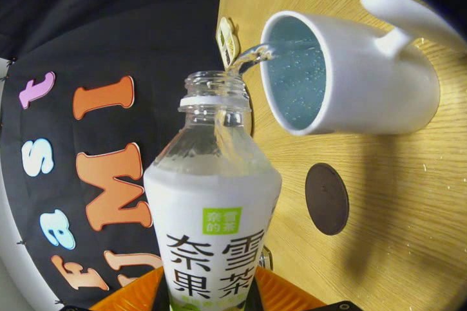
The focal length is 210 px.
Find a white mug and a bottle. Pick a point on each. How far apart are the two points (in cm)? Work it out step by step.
White mug: pixel (355, 85), depth ≈ 7.8 cm
Bottle: pixel (212, 180), depth ≈ 7.4 cm
Difference in the image plane ≈ 9.2 cm
Depth difference = 7.8 − 7.4 = 0.4 cm
Total distance = √(difference in the image plane² + depth difference²) = √(9.2² + 0.4²) = 9.2 cm
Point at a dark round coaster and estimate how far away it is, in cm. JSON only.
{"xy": [326, 195], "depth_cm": 28.7}
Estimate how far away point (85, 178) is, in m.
0.775
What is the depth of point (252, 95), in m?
0.506
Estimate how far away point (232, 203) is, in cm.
7.4
